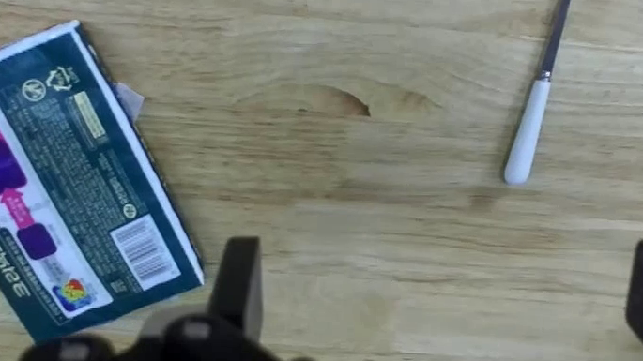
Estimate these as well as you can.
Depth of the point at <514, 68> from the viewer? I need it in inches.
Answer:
14.8 in
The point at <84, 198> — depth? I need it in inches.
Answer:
14.6 in
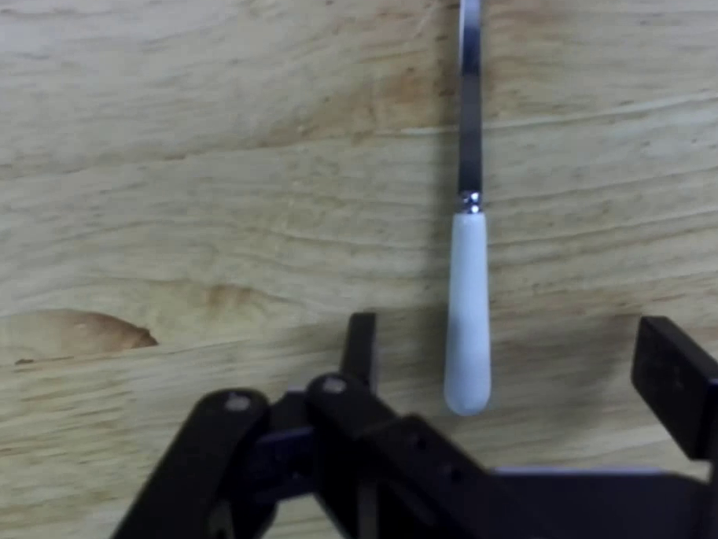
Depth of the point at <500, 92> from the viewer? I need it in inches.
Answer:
5.6 in
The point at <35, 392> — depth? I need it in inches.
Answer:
6.9 in
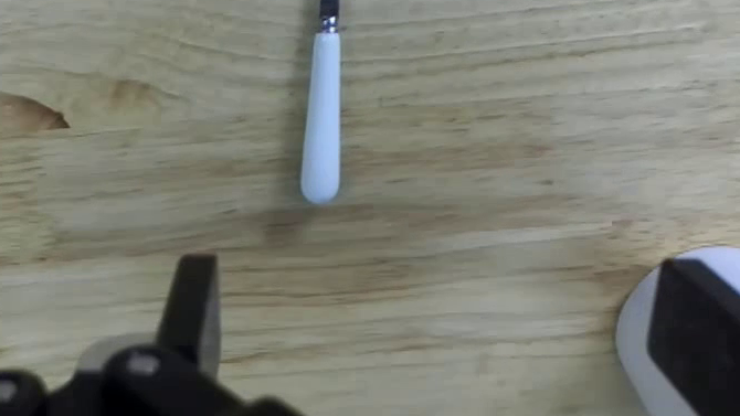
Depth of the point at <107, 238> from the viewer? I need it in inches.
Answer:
11.5 in
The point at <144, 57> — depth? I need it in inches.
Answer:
10.5 in
